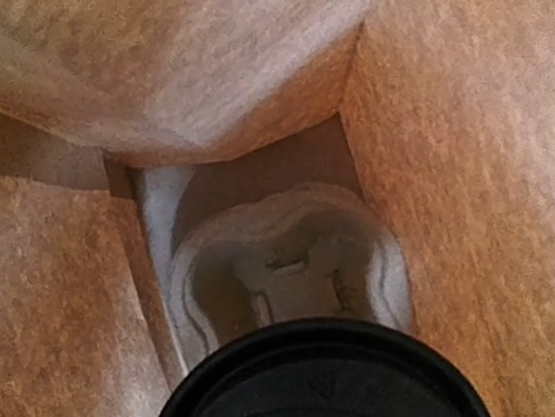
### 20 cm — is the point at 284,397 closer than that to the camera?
Yep.

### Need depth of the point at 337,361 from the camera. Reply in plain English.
Relative to the camera, the point at 337,361 sits at a depth of 8.7 cm.

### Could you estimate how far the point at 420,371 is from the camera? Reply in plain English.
The point at 420,371 lies at roughly 8.4 cm from the camera.

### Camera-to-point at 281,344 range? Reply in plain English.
In camera coordinates, the point at 281,344 has a depth of 9.0 cm.

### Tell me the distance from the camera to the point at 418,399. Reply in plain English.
The z-distance from the camera to the point at 418,399 is 8.0 cm.

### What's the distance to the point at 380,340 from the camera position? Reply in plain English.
In camera coordinates, the point at 380,340 has a depth of 8.7 cm.

